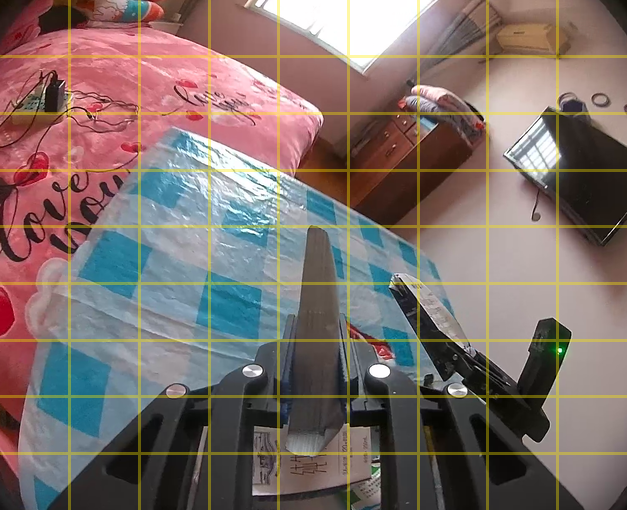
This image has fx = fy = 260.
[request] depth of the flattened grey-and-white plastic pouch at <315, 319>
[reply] around 110 millimetres
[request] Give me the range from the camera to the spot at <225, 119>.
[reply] around 596 millimetres
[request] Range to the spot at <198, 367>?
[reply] around 162 millimetres
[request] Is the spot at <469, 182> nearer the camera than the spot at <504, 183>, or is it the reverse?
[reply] the spot at <504, 183>
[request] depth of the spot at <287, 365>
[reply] around 86 millimetres
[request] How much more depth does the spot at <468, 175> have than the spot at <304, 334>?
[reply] around 1130 millimetres
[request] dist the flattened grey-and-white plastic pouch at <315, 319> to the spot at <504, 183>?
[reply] around 1327 millimetres
